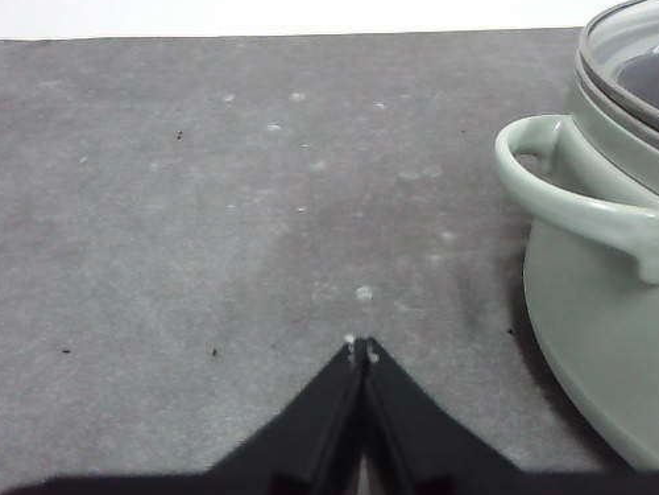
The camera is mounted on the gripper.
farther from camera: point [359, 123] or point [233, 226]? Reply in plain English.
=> Measured from the camera, the farther of point [359, 123] and point [233, 226] is point [359, 123].
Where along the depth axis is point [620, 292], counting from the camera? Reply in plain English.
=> Along the camera's viewing axis, point [620, 292] is 0.194 m out.
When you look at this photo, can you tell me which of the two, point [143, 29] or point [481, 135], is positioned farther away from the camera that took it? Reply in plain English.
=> In this photo, of point [143, 29] and point [481, 135], the more distant one is point [143, 29].
